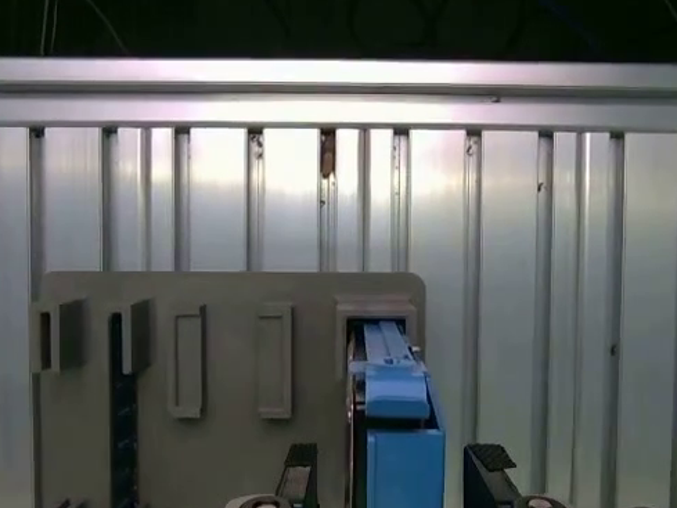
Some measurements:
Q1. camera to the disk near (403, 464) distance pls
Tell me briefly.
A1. Somewhere near 14.3 centimeters.

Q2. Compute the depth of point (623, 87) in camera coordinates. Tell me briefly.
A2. Close to 29.5 centimeters.

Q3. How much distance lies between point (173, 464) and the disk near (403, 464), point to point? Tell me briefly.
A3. About 19.9 centimeters.

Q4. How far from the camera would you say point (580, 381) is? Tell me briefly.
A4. 30.4 centimeters from the camera.

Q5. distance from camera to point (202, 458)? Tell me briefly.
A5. About 30.0 centimeters.

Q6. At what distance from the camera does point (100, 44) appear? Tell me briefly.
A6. Depth: 110.5 centimeters.

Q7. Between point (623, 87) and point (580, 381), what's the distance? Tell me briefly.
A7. 16.5 centimeters

